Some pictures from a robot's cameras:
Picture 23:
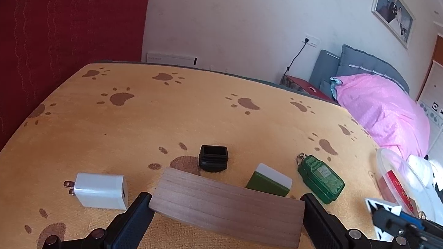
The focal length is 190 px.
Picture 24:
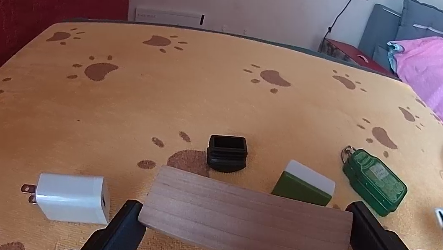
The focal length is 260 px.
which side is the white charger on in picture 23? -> left
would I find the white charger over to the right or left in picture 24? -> left
